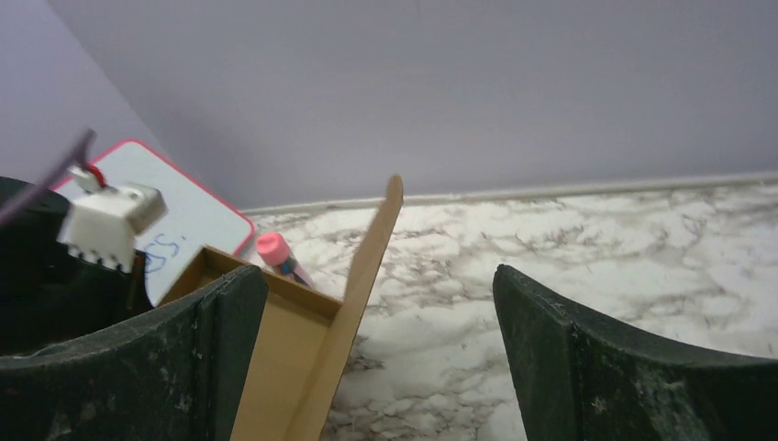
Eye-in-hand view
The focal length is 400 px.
### Give the distance from the end effector fingertips to the small bottle.
About 447 mm from the small bottle.

### Relative to the hand, does the paper box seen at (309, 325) fall on the left or right?
My answer: left.

### How much farther forward along the gripper's axis is the paper box than the fingertips?
153 mm in the pointing direction.

